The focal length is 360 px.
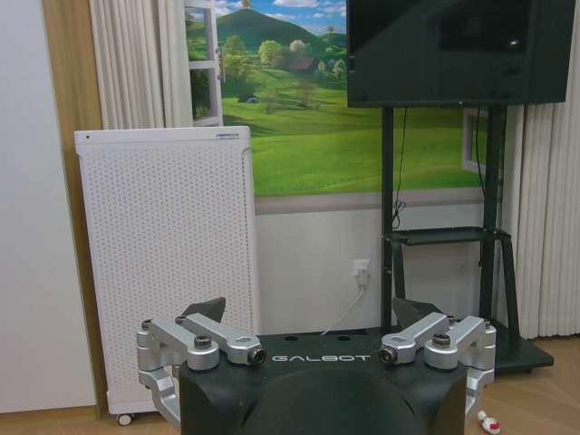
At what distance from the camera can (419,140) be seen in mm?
1753

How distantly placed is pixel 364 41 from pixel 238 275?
1.034 meters

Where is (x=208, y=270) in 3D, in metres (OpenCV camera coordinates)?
(-0.288, 0.165, 1.245)

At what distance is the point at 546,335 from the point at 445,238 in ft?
2.750

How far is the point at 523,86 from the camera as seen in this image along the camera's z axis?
1.506 meters

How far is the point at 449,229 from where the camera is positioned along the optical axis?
174.2 cm

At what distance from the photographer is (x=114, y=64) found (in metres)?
1.462

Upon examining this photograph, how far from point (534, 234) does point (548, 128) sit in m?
0.501

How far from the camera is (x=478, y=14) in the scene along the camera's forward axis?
1431 mm

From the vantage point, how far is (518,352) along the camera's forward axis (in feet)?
5.108

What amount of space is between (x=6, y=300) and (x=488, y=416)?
1775 millimetres

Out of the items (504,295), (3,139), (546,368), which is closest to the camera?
(3,139)

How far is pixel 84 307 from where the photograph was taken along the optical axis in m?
1.268

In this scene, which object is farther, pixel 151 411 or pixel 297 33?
pixel 297 33

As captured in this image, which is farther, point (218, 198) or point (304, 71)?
point (304, 71)

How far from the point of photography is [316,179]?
68.96 inches

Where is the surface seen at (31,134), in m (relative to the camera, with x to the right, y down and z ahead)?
(-0.855, -0.292, 1.161)
